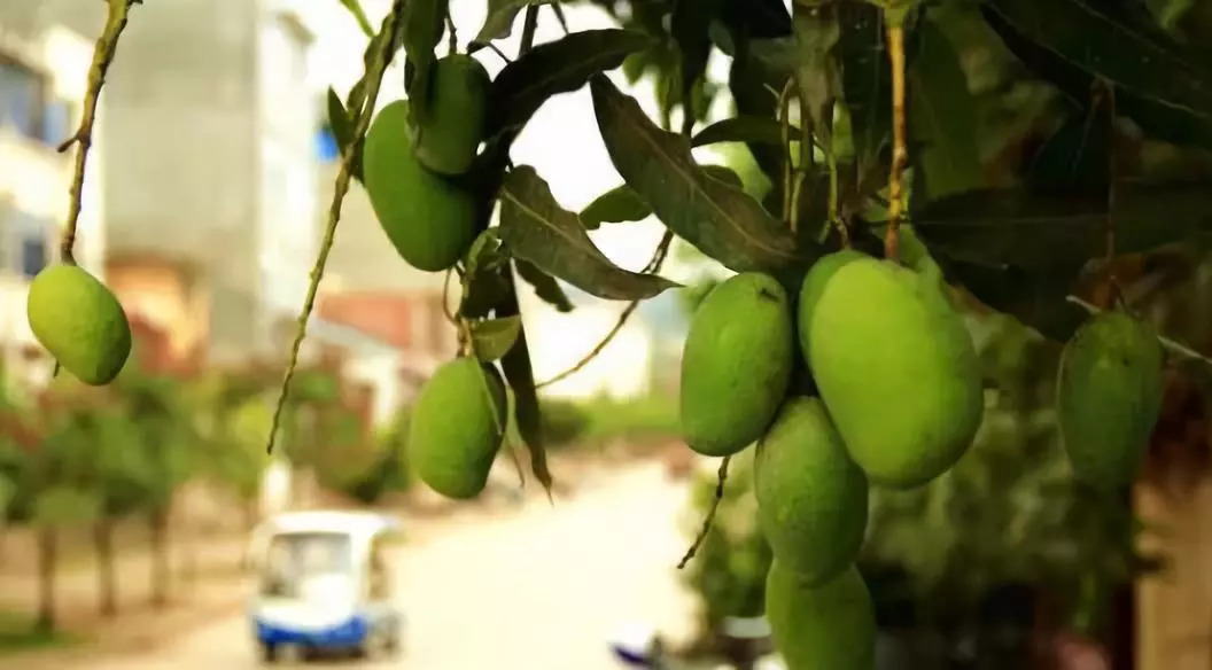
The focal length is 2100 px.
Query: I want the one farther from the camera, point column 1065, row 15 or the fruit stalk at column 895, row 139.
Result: point column 1065, row 15
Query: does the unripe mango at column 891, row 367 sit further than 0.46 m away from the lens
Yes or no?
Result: Yes.
